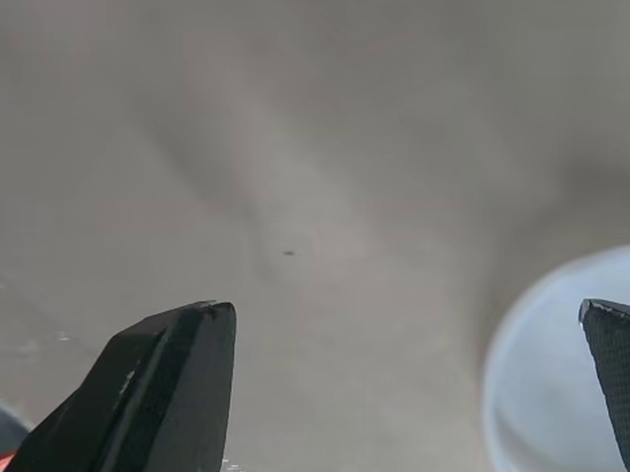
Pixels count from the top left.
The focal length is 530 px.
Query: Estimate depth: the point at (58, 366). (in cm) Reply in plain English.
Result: It's 13.8 centimeters away.
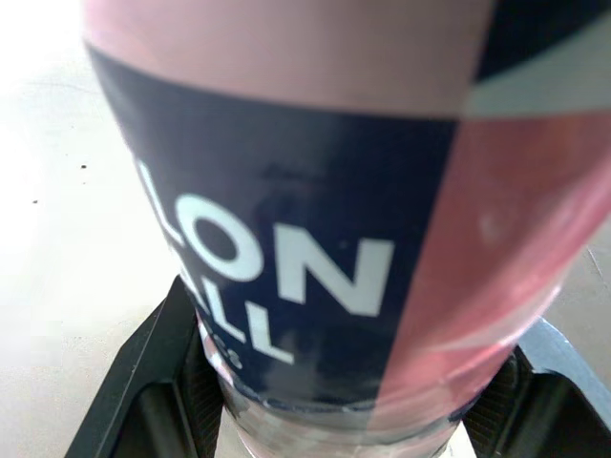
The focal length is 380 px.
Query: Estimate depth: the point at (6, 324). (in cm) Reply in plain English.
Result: It's 11.6 centimeters away.
